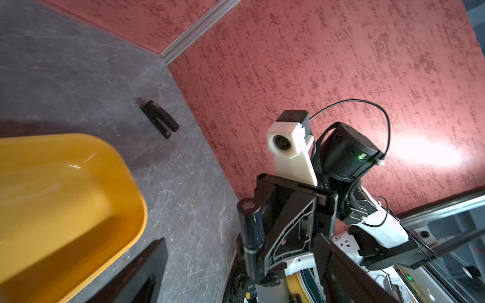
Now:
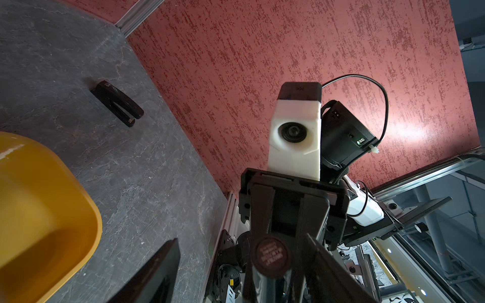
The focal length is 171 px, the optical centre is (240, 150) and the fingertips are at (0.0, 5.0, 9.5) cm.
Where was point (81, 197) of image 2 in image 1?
[134, 192]
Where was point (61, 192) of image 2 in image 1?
[120, 186]
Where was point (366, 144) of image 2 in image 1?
[371, 158]
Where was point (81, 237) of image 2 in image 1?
[130, 225]
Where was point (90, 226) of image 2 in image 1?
[138, 215]
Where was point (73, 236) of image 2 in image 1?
[124, 223]
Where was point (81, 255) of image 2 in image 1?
[129, 239]
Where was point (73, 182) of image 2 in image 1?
[130, 179]
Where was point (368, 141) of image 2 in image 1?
[372, 155]
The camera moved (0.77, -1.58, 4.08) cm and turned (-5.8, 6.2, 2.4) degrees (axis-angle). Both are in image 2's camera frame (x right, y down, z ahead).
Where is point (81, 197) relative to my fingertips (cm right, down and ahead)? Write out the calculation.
In image 1: (134, 192)
Lens distortion: small
Corrected for the turn = (134, 192) rotated by (5.8, -6.2, -2.4) degrees = (111, 182)
Disparity in x = 111 - 81 = 30 px
Pixels from centre = 111 - 240 = -129 px
Depth = (focal length * move right - pixels from centre * move ahead) / disparity = (171 * 0.77 - (-129) * 4.08) / 30 = (131.67 - (-526.32)) / 30 = 657.99 / 30 = 21.9 cm
Right of the camera ~ -20.5 cm
Down from the camera ~ 5.7 cm
Offset = (right, down, depth) - fingertips = (-20.5, 5.7, 21.9) - (0.0, 5.0, 9.5) = (-20.5, 0.7, 12.4) cm
Between the fingers? no
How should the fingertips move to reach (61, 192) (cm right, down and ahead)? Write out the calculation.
In image 1: (120, 186)
Lens distortion: small
Corrected for the turn = (120, 186) rotated by (5.8, -6.2, -2.4) degrees = (94, 176)
Disparity in x = 94 - 61 = 33 px
Pixels from centre = 94 - 240 = -146 px
Depth = (focal length * move right - pixels from centre * move ahead) / disparity = (171 * 0.77 - (-146) * 4.08) / 33 = (131.67 - (-595.68)) / 33 = 727.35 / 33 = 22.0 cm
Right of the camera ~ -23.2 cm
Down from the camera ~ 5.1 cm
Offset = (right, down, depth) - fingertips = (-23.2, 5.1, 22.0) - (0.0, 5.0, 9.5) = (-23.2, 0.1, 12.5) cm
Between the fingers? no
